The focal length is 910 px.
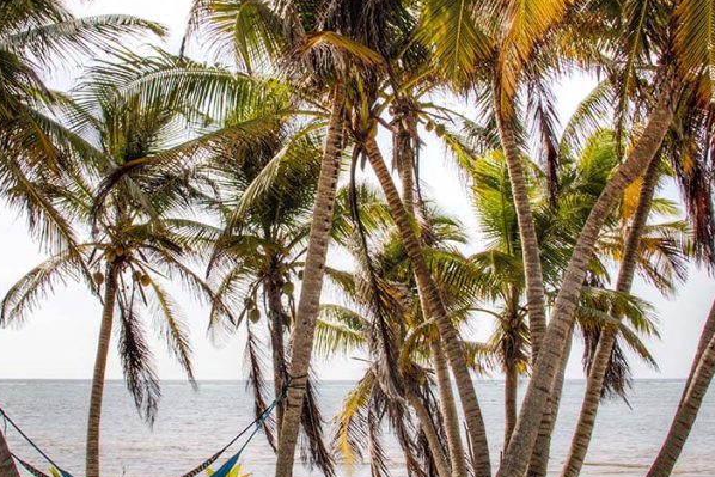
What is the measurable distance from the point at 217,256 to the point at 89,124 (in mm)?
2320

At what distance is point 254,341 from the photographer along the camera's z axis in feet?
38.4

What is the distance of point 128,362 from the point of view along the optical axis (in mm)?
12253

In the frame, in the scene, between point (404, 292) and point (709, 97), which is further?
point (404, 292)

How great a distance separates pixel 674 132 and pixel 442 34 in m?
2.80

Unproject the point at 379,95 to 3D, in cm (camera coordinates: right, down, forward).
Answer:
(22, -147, 937)

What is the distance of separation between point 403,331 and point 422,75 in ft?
15.0

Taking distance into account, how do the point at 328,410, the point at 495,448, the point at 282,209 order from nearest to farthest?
the point at 282,209, the point at 495,448, the point at 328,410

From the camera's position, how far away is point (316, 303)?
8.87 metres

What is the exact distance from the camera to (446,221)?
14160 millimetres

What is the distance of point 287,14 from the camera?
8.41 metres

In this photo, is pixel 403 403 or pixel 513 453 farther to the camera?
pixel 403 403

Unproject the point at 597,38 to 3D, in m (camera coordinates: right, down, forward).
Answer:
(2.40, -2.00, 9.26)

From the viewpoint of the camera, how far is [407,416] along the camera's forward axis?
12.9 meters

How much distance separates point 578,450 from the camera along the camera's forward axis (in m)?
9.39

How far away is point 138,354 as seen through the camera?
1230cm

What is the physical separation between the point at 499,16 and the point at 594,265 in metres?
6.89

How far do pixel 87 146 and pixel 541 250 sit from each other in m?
6.04

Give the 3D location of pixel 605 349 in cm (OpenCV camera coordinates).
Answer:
(258, 116, 956)

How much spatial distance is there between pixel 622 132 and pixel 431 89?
2.59 meters

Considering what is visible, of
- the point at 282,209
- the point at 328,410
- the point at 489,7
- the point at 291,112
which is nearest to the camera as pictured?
the point at 489,7

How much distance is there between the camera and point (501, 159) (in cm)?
1299

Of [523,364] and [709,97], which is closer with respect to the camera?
[709,97]
